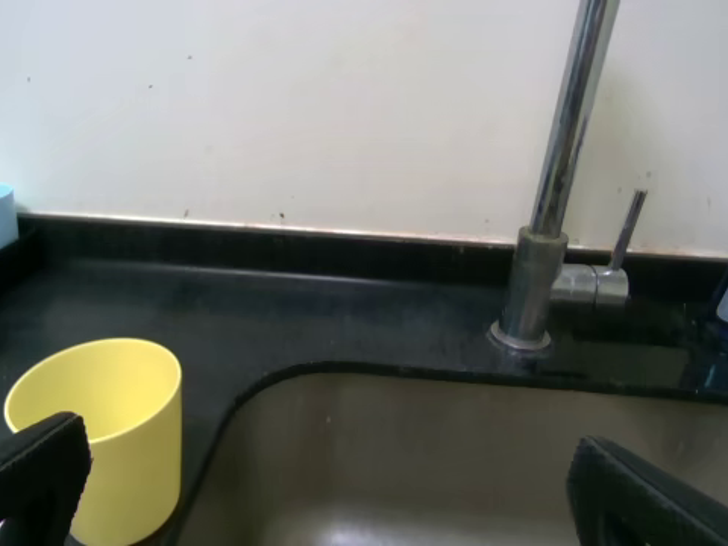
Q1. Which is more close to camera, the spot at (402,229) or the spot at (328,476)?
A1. The nearer to the camera, of the spot at (402,229) and the spot at (328,476), is the spot at (328,476).

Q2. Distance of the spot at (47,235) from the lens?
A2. The distance from the camera to the spot at (47,235) is 485 mm.

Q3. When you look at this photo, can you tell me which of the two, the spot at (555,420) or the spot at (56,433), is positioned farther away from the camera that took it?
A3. Between the spot at (555,420) and the spot at (56,433), the more distant from the lens is the spot at (555,420).

